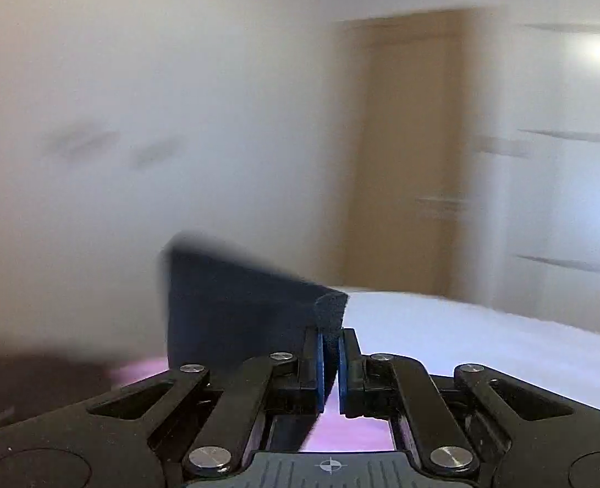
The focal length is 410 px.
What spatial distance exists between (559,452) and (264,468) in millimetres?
48

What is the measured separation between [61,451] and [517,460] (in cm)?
7.5

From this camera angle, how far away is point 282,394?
9.1cm

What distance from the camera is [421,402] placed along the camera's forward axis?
74 millimetres

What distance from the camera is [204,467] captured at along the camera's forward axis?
56 mm

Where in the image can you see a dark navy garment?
[243,310]

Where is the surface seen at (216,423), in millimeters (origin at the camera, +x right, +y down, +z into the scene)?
(-16, 33, 69)

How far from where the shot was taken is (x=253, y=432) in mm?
68

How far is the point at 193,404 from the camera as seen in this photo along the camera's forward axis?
0.081 meters

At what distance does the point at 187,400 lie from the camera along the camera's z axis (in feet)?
0.260

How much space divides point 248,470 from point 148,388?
0.116 ft

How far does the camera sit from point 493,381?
3.13 inches

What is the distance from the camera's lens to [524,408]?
0.232ft

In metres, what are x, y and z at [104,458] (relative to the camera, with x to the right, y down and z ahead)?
(-0.033, 0.034, 0.054)
